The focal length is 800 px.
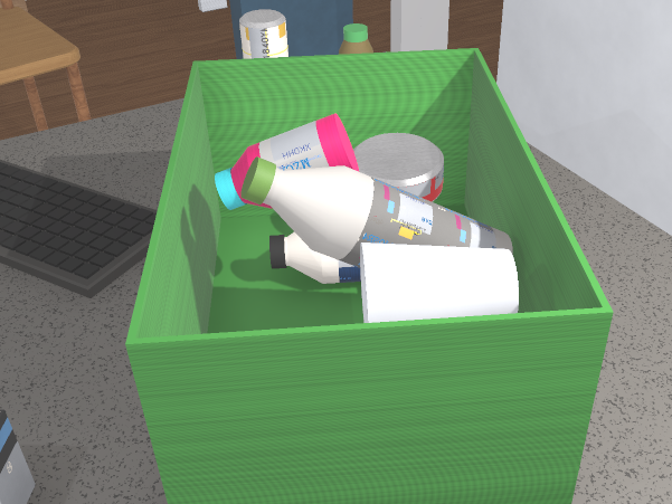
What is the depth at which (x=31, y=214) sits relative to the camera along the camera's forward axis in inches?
32.22

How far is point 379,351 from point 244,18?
1.964 ft

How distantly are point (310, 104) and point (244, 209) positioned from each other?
0.134 metres

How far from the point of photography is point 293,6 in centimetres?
222.3

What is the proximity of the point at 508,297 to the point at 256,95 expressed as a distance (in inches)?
14.00

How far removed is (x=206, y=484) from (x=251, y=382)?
91 mm

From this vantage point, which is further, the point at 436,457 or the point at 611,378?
the point at 611,378

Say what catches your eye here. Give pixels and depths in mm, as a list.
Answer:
- can [403, 163]: 704 mm
- cup [435, 282]: 490 mm
- keyboard [36, 222]: 805 mm
- bottle [359, 211]: 540 mm

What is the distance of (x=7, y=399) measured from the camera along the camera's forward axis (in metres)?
0.631

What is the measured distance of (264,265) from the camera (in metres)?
0.755

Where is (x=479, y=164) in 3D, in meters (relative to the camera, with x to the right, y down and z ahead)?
(0.133, -0.081, 0.740)

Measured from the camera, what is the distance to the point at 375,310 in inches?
19.09

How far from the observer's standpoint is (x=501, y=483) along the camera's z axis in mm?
505

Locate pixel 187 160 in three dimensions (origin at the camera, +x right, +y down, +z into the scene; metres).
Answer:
(-0.116, -0.072, 0.633)

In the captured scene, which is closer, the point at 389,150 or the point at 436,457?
the point at 436,457

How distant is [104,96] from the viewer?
272.6 centimetres

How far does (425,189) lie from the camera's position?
695 mm
